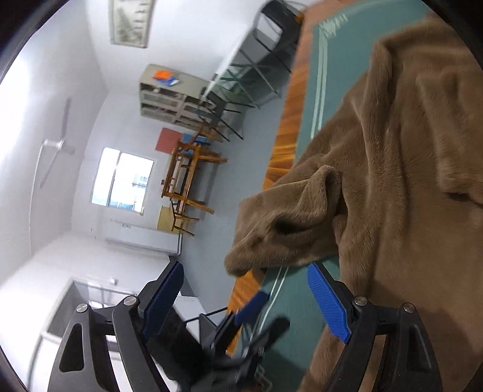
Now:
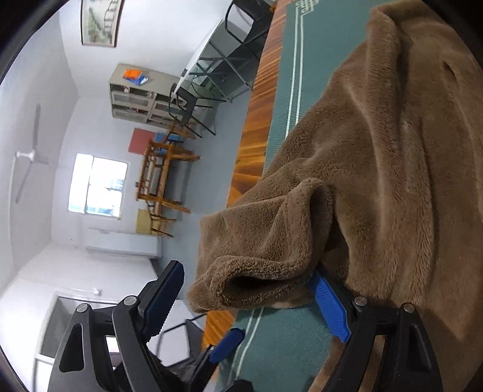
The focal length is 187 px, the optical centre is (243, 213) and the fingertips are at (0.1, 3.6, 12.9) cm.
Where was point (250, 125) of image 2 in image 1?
[283, 130]
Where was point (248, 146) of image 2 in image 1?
[281, 146]
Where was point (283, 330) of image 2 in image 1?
[302, 289]
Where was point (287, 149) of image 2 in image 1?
[311, 147]
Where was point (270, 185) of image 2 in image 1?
[299, 171]
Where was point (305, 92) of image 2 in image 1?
[326, 106]
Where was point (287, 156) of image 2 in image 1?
[311, 152]
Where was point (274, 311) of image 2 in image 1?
[297, 270]
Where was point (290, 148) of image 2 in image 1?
[313, 147]
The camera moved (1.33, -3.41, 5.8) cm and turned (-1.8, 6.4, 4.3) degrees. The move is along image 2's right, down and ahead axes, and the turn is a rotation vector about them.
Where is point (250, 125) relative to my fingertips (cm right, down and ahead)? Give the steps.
In image 1: (283, 130)
Lens distortion: small
Without the rotation = (283, 130) rotated by (1.8, -6.4, -4.3) degrees = (256, 122)
Disparity in x = 256 − 250 = 6 px, too small to triangulate
Estimated depth ≈ 22.7 cm
Right of the camera ≈ 1.0 cm
Down from the camera ≈ -11.7 cm
Offset = (right, down, depth) − fingertips = (1.0, -11.7, 22.7) − (0.1, 3.6, 12.9) = (0.9, -15.3, 9.8) cm
Is that point where the fingertips would close? no
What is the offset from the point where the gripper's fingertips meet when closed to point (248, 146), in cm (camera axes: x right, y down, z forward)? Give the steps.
In image 1: (281, 146)
Lens distortion: small
Without the rotation = (281, 146) rotated by (1.8, -6.4, -4.3) degrees = (255, 138)
Disparity in y = 138 − 146 = -8 px, too small to triangulate
Estimated depth ≈ 22.5 cm
Right of the camera ≈ 0.6 cm
Down from the camera ≈ -8.5 cm
Offset = (right, down, depth) − fingertips = (0.6, -8.5, 22.5) − (0.1, 3.6, 12.9) = (0.5, -12.1, 9.6) cm
Is that point where the fingertips would close? no
